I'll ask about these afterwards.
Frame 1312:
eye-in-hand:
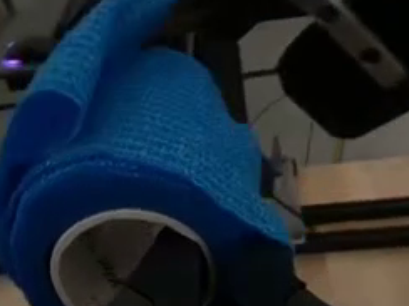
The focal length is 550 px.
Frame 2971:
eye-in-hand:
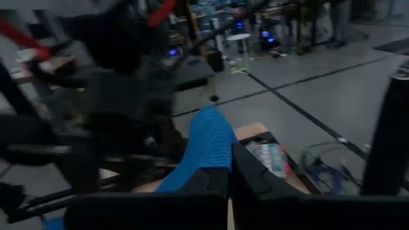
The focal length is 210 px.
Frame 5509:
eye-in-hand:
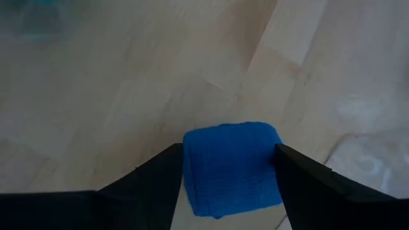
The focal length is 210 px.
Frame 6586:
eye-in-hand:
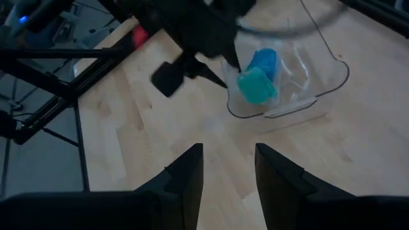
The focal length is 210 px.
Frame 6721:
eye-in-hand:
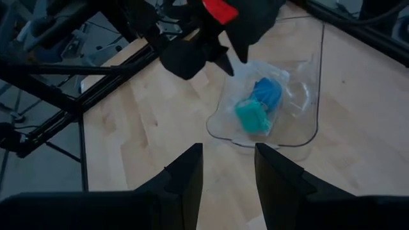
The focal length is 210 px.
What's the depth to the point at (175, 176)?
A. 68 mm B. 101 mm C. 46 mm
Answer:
A.
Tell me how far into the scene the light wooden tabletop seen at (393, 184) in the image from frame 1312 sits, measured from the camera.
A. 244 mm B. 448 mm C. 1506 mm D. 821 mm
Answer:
D.
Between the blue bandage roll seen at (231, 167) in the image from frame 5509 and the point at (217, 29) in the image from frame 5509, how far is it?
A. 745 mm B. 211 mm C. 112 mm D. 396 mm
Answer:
C.
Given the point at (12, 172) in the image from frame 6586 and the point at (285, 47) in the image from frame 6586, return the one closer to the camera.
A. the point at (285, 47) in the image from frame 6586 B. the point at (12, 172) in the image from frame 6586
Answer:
A.
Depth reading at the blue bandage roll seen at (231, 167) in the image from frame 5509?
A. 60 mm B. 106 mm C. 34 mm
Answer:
B.
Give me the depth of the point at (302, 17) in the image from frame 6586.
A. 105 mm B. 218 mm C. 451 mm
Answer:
C.
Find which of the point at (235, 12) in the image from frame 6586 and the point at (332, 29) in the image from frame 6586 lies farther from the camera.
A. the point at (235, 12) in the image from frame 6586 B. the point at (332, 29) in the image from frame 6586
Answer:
B.
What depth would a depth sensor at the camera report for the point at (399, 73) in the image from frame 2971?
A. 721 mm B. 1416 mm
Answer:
A.
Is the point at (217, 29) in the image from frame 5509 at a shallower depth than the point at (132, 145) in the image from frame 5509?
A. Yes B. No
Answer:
B.
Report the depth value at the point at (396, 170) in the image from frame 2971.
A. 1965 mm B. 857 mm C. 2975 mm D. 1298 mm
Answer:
B.
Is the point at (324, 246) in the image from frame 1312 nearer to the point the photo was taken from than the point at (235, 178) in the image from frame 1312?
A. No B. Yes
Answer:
A.
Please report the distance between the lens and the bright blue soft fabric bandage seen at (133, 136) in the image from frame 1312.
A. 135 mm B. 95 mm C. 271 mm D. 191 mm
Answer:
B.
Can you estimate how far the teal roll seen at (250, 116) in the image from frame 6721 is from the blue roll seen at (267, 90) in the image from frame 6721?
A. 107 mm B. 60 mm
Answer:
B.
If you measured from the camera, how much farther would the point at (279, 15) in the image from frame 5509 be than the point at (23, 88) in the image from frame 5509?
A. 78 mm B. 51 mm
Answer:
B.
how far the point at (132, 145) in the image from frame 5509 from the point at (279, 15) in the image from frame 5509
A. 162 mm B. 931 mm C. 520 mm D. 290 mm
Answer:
A.
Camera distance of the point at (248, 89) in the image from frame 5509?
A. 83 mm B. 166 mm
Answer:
B.
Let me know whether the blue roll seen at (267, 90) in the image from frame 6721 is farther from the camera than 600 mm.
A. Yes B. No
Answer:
B.
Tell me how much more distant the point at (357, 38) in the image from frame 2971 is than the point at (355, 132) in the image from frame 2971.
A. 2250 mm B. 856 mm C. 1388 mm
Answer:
A.
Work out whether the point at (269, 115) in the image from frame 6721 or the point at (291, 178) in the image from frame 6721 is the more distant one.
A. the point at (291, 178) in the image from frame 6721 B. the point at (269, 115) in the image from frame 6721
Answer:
B.
